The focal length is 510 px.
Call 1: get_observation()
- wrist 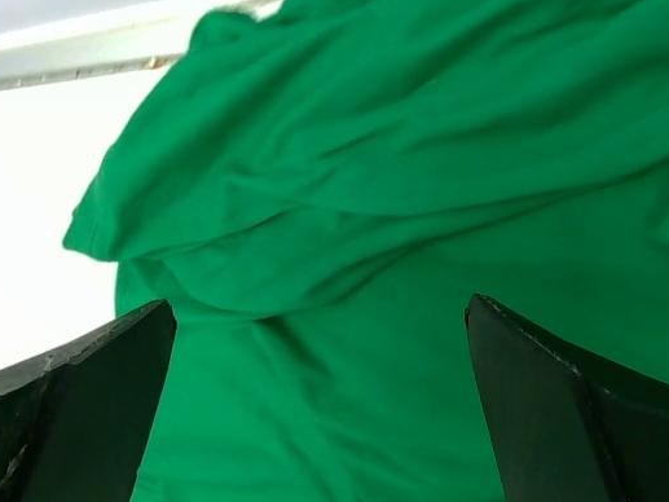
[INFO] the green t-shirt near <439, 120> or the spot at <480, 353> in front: spot at <480, 353>
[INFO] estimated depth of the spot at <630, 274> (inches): 6.8
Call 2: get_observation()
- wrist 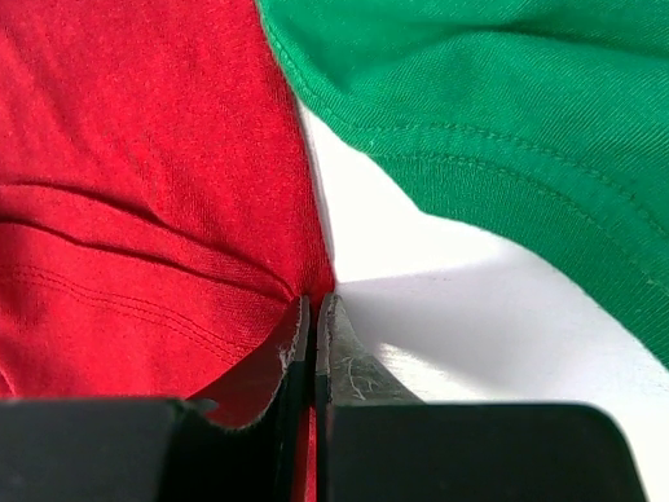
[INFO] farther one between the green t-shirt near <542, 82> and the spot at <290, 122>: spot at <290, 122>
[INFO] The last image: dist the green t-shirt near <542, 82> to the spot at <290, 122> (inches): 2.5
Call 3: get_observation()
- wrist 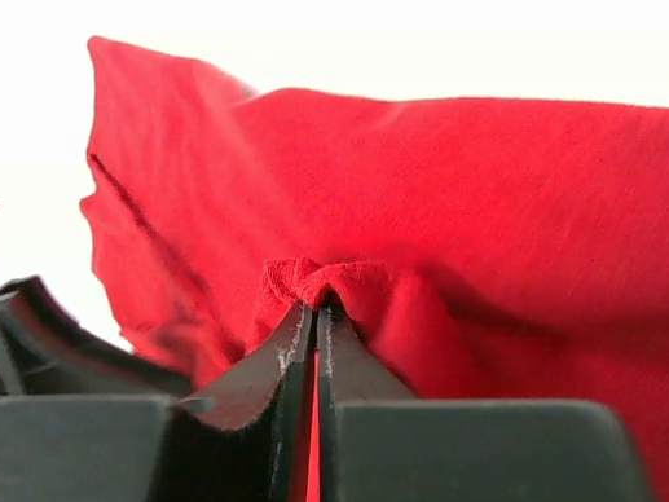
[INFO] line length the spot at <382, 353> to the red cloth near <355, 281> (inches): 1.3
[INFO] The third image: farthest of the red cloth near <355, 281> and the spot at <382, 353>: red cloth near <355, 281>
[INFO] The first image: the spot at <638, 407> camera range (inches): 2.8
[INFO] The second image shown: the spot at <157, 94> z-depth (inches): 6.0
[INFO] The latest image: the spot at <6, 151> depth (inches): 22.6
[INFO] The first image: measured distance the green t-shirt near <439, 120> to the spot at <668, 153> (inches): 3.1
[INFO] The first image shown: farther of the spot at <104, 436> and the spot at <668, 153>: spot at <668, 153>
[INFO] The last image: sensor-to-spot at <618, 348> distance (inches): 4.1
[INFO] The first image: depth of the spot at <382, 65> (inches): 8.1
